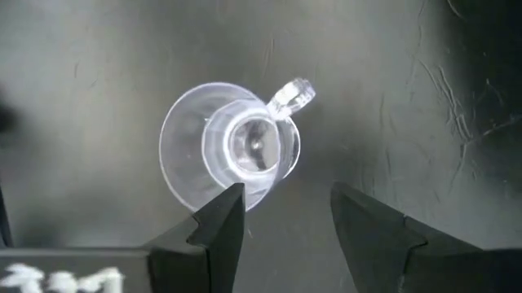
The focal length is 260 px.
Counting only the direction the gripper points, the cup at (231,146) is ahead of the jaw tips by 10cm.
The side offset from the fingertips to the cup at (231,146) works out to 4cm left.
